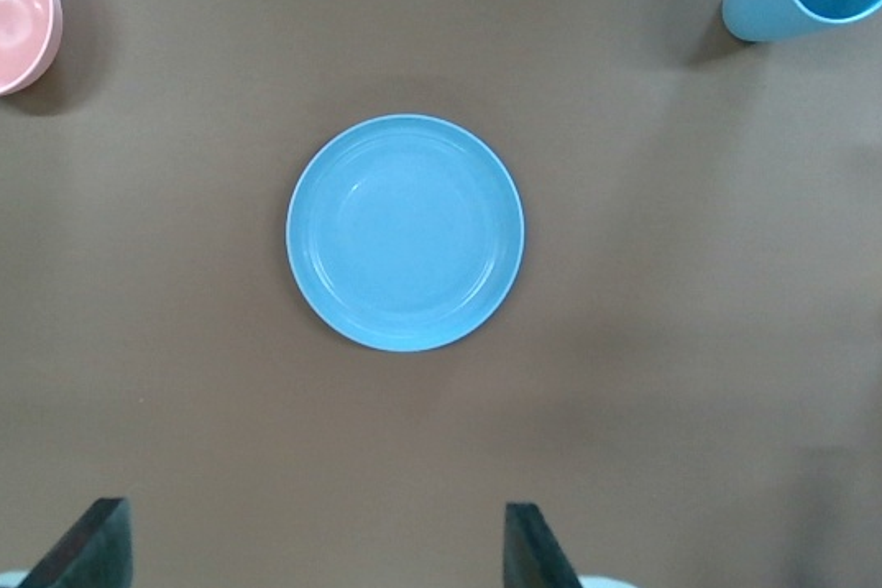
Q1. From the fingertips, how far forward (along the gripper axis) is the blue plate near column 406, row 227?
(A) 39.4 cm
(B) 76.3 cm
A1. A

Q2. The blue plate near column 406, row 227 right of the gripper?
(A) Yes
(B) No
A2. A

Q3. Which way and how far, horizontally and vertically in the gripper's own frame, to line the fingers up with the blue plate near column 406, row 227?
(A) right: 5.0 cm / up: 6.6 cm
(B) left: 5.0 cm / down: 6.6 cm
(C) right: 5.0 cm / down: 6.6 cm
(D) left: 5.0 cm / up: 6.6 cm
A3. A

